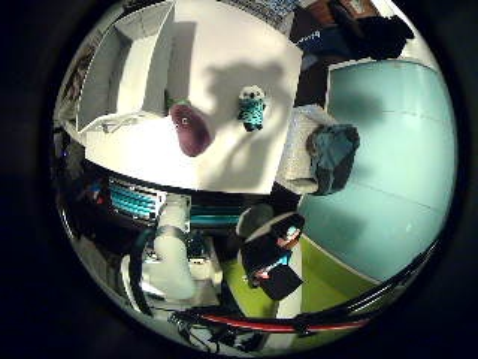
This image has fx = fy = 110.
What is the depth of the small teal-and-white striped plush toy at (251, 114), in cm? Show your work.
Actual size: about 14.4 cm
Edges: (250, 131), (254, 86)
Size in the image = sqrt((254 - 250)^2 + (131 - 86)^2) = 45 px
Depth = focal length * actual size / size in the image = 110 * 14.4 / 45 = 35.2 cm
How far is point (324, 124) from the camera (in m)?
1.085
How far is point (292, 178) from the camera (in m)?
1.022
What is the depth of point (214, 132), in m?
0.344
